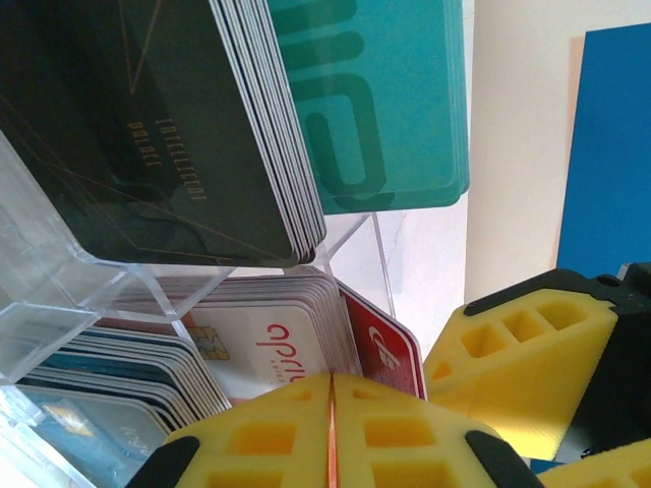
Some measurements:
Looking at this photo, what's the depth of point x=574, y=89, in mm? 525 millimeters
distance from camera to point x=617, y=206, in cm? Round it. 54 centimeters
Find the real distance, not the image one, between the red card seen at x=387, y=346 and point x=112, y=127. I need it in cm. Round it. 7 centimeters
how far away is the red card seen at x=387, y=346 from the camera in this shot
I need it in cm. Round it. 8 centimeters
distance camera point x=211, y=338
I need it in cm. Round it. 9 centimeters
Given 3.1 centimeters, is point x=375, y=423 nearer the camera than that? no
